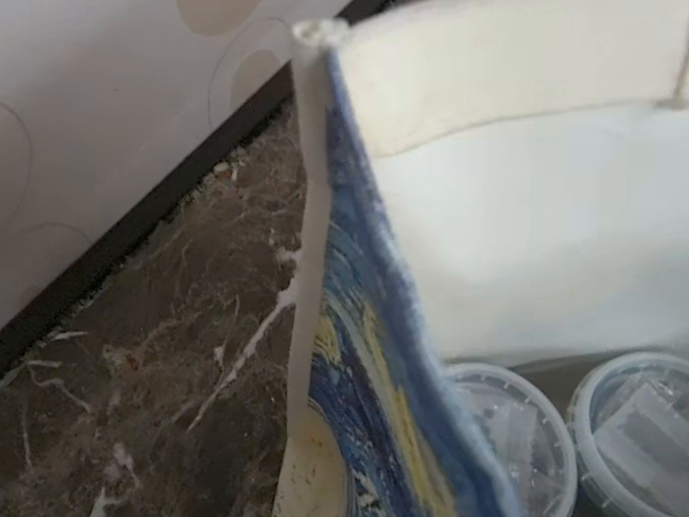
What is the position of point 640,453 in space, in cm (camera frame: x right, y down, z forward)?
(10.6, 6.6, 25.7)

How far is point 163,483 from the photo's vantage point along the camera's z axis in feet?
1.189

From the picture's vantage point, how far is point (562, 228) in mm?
190

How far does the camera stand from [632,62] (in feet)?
0.478

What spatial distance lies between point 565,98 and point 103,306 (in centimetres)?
33.0

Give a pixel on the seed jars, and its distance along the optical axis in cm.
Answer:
(667,447), 25.8 cm

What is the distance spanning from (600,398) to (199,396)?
0.718 feet

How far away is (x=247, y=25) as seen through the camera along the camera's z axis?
1.525 feet

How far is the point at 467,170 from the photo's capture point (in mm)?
157

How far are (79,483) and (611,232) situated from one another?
0.302 meters

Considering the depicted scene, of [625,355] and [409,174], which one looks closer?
[409,174]

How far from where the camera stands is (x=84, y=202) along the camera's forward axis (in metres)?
0.421

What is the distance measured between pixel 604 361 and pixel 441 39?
0.617 ft

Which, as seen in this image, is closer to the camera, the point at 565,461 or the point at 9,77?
the point at 565,461

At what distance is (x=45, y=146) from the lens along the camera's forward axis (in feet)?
1.206

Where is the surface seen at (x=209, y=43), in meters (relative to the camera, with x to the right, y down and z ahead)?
(-0.095, -0.139, 0.442)

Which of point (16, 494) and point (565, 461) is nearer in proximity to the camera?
point (565, 461)

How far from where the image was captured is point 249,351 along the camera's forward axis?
0.399m
